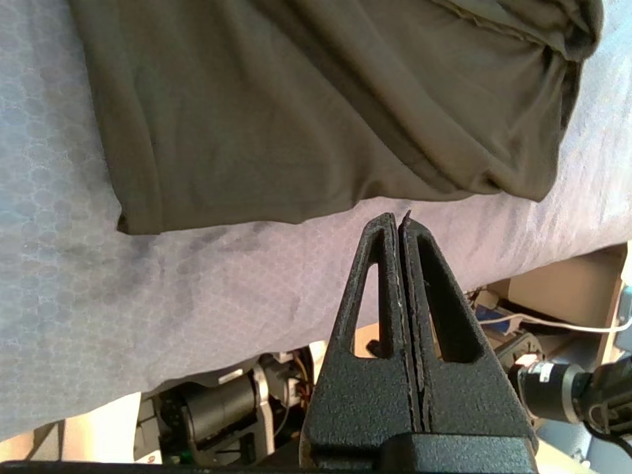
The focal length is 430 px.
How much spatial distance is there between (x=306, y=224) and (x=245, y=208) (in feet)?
0.230

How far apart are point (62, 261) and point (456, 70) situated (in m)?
0.289

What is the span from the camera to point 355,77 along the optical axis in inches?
10.12

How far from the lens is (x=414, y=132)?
0.287 metres

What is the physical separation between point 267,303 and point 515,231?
323 mm

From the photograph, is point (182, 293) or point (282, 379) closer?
point (182, 293)

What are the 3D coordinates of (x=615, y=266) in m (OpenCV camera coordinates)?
(0.852, 0.083, 1.143)

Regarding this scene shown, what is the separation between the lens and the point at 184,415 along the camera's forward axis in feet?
2.297

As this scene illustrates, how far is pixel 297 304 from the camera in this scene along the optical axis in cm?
31.2

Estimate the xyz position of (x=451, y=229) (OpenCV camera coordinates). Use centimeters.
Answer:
(12.7, -0.7, 39.3)

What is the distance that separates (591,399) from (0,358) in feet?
2.016

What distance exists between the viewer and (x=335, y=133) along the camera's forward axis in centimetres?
25.4

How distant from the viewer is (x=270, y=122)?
22.9cm

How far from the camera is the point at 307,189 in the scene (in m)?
0.247

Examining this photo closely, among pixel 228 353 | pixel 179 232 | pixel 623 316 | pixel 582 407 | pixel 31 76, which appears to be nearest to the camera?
pixel 31 76

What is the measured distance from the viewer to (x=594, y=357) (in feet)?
4.096

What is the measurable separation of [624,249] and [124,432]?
124.6 centimetres

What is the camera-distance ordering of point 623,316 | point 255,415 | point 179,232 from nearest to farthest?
point 179,232, point 255,415, point 623,316

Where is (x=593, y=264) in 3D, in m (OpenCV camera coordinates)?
(0.820, 0.081, 1.194)

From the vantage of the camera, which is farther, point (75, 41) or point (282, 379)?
point (282, 379)

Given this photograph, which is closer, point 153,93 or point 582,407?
point 153,93

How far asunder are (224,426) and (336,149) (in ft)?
2.079

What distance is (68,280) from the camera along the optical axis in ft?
0.687
